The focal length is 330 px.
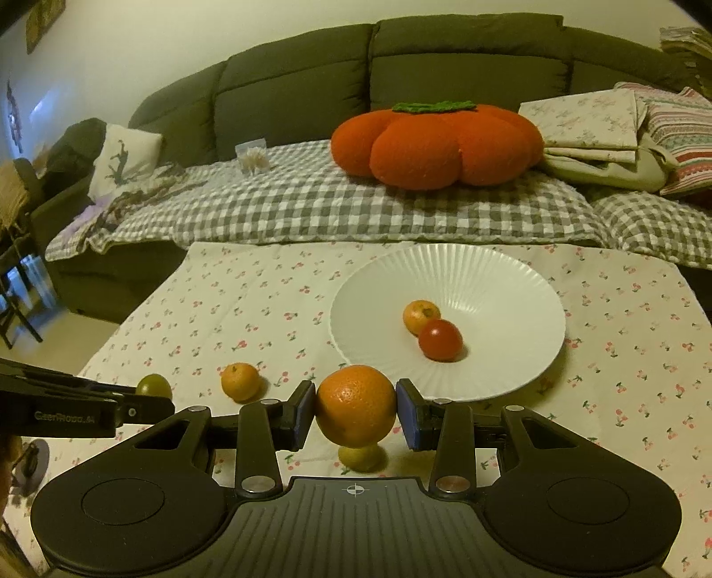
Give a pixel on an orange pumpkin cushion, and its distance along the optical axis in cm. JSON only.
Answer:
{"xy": [436, 143], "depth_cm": 39.9}

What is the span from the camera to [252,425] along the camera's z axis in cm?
8.1

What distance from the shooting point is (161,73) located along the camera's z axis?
104.9 cm

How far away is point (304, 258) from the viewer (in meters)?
0.473

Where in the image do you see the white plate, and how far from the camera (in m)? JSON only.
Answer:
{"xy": [499, 275], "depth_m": 0.325}

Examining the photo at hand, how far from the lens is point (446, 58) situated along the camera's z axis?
2.343 feet

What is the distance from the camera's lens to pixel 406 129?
1.374 feet

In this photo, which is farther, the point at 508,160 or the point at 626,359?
the point at 508,160

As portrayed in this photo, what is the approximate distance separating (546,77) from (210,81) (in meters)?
1.159

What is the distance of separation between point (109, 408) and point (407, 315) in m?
0.253

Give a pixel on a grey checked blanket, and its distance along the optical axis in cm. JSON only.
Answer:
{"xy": [311, 199], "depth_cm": 50.2}

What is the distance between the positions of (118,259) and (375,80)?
0.885 meters

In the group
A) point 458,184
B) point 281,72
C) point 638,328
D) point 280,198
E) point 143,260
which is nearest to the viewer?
point 638,328

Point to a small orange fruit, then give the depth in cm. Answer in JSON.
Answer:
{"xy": [420, 315], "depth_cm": 29.6}

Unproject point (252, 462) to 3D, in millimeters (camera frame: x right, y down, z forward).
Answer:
(-23, 34, 64)

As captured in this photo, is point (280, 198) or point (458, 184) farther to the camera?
point (280, 198)

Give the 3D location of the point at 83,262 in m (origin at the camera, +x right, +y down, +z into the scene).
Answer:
(-0.876, -0.146, 0.784)

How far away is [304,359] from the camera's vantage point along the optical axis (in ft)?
1.026

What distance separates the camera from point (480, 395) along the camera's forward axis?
0.682ft

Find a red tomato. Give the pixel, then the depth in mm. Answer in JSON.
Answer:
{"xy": [440, 340], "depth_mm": 268}

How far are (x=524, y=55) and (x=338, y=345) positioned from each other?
925mm

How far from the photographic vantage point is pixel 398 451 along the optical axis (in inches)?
8.93
